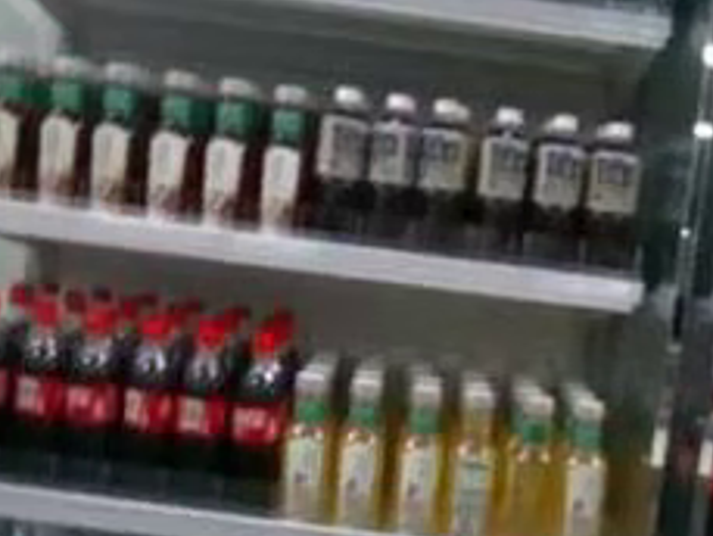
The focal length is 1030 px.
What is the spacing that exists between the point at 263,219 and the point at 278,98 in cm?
16.0

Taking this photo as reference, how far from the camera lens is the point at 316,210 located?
137.7cm

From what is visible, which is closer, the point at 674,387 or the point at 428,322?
the point at 674,387

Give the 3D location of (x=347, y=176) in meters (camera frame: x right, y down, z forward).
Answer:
(-0.009, -0.117, 1.364)

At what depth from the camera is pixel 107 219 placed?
1342 mm

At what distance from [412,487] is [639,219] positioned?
46.7cm

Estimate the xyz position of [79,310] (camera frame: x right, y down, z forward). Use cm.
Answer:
(-38.3, 6.2, 145.6)

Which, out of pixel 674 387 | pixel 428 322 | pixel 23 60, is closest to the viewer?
pixel 674 387

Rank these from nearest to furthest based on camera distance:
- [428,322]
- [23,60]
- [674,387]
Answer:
[674,387] → [23,60] → [428,322]

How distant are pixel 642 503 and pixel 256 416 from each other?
0.50 meters

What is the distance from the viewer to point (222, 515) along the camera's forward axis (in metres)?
1.29

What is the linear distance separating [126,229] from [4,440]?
1.053 ft

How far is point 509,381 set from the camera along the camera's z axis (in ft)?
4.68

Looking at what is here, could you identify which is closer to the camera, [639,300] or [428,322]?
[639,300]

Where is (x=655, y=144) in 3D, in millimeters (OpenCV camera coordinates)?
(394, -160, 1340)

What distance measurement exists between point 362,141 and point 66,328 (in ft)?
1.50

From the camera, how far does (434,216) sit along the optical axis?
1369mm

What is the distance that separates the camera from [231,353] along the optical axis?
1.35 meters

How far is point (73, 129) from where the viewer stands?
1.37m

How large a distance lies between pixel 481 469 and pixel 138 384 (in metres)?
0.46

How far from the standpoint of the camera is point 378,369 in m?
1.41

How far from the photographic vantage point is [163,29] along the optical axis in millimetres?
1586

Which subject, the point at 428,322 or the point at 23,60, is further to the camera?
the point at 428,322
